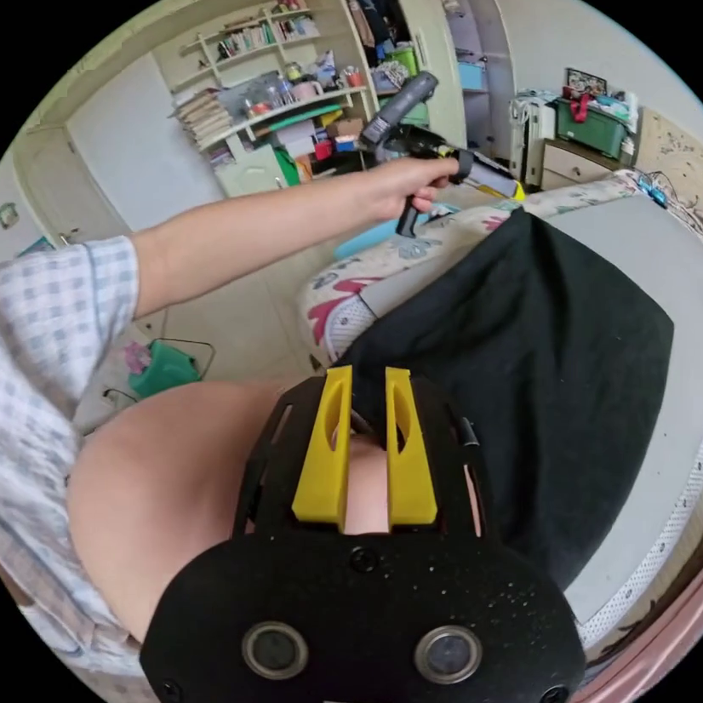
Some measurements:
I want to know how far the spot at pixel (311, 566) is from the camera. In millimeters, please. Use a full sentence.
From the viewpoint of this photo, the spot at pixel (311, 566) is 38 millimetres away.
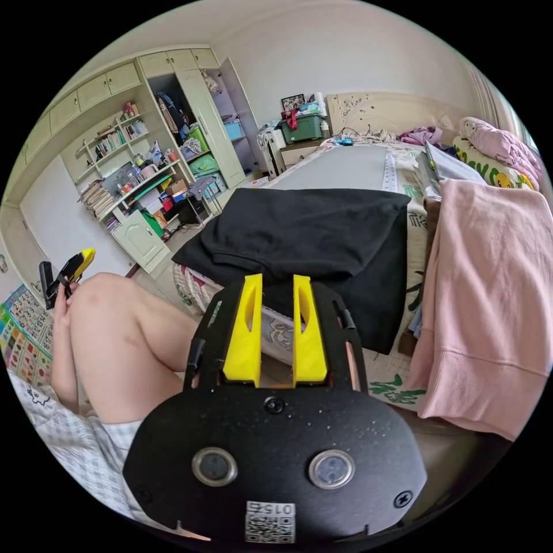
I want to know how far the spot at pixel (416, 309) is from the camera. In millimeters, please. Use a full sentence.
From the viewpoint of this photo, the spot at pixel (416, 309) is 170 millimetres away.
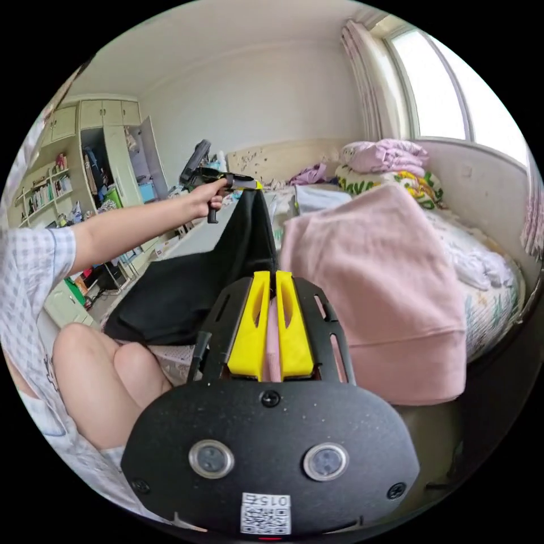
I want to know how far the spot at pixel (174, 249) is from the camera. In millimeters, please. Use a full sentence.
From the viewpoint of this photo, the spot at pixel (174, 249) is 707 millimetres away.
